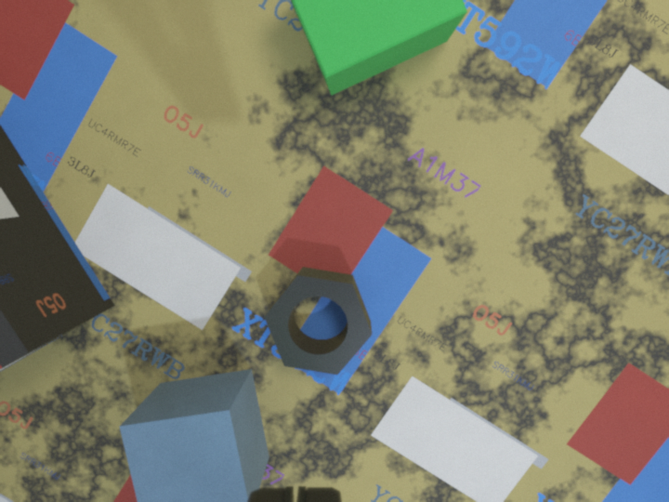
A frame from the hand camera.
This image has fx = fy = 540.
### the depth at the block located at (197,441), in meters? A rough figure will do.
0.20 meters

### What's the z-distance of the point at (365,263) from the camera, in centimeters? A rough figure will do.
24 centimeters

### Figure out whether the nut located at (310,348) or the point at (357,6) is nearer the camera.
The point at (357,6)

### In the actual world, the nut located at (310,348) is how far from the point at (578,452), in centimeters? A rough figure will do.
13 centimeters

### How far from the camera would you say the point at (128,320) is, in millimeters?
244 millimeters

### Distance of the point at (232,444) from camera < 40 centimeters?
Yep

